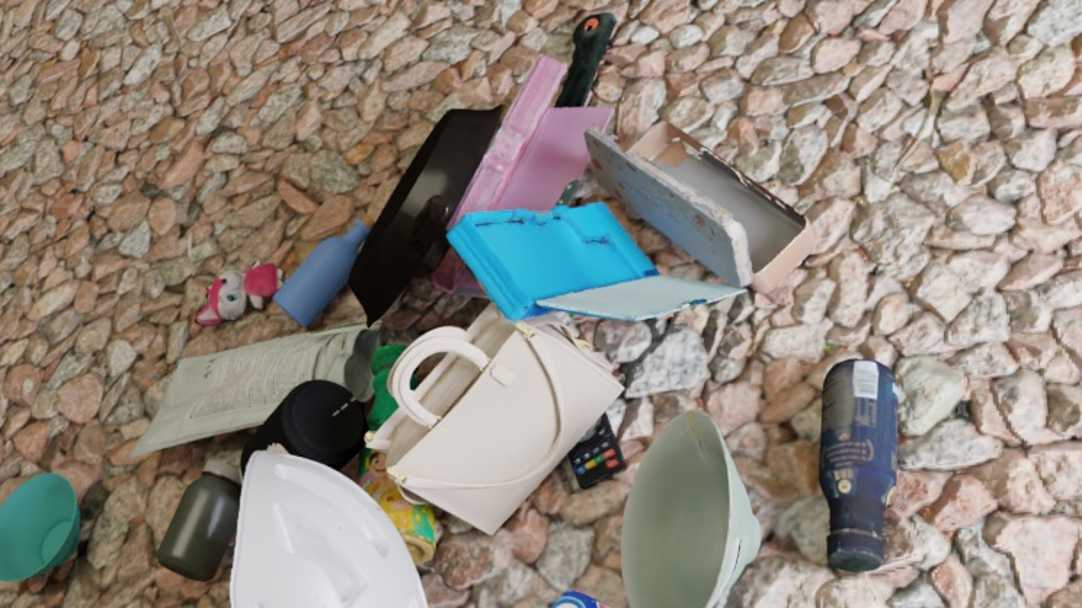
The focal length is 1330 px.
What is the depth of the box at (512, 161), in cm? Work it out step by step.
Opposite edges: (562, 65), (438, 287)
Physical size ≈ 24.0 cm
Apparent size = √((562 - 438)² + (287 - 65)²) = 254 px
Distance from the camera = focal length · physical size / apparent size = 1330 · 24.0 / 254 = 125.7 cm
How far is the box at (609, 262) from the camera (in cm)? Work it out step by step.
Opposite edges: (476, 281), (740, 287)
Physical size ≈ 21.5 cm
Apparent size = √((740 - 476)² + (287 - 281)²) = 264 px
Distance from the camera = focal length · physical size / apparent size = 1330 · 21.5 / 264 = 108.3 cm
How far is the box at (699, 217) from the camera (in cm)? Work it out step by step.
Opposite edges: (585, 132), (790, 273)
Physical size ≈ 22.0 cm
Apparent size = √((790 - 585)² + (273 - 132)²) = 249 px
Distance from the camera = focal length · physical size / apparent size = 1330 · 22.0 / 249 = 117.5 cm
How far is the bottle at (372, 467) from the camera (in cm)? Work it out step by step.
Opposite edges: (380, 347), (425, 566)
Physical size ≈ 20.3 cm
Apparent size = √((425 - 380)² + (566 - 347)²) = 224 px
Distance from the camera = focal length · physical size / apparent size = 1330 · 20.3 / 224 = 120.5 cm
